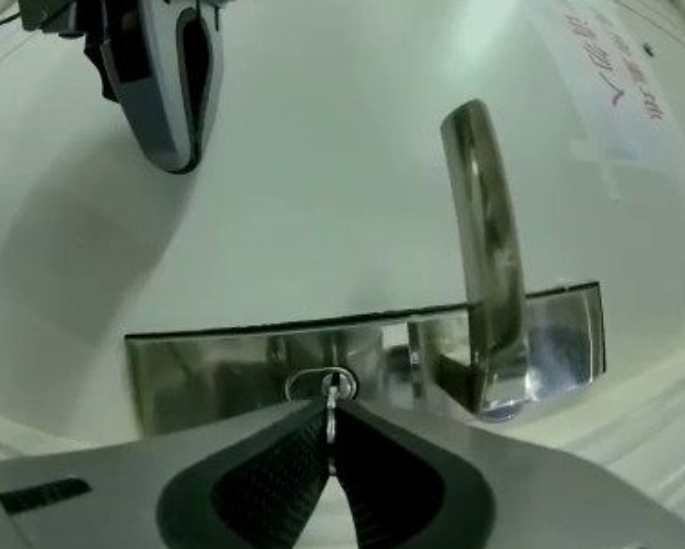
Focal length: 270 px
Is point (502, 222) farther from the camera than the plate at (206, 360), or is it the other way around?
plate at (206, 360)
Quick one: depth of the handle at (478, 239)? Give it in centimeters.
10.3
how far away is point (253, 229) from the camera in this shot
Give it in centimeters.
16.2
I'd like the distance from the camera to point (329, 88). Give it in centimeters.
16.9
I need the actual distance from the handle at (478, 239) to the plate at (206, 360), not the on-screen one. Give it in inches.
6.0
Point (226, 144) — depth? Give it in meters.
0.164
